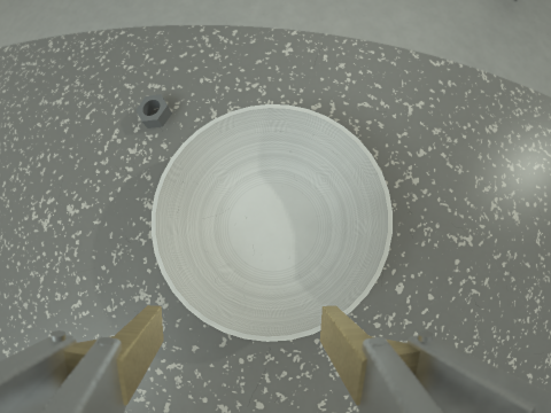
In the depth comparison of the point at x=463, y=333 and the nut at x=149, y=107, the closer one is the point at x=463, y=333.
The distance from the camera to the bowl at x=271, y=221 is twenty-three centimetres.
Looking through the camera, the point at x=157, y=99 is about twenty-five centimetres away.
